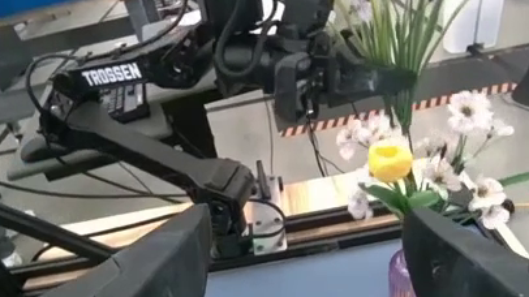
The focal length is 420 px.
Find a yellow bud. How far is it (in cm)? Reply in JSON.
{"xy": [388, 162], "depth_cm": 32.5}
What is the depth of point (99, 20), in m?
2.711
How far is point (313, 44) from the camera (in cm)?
40.4
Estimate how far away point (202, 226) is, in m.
0.099
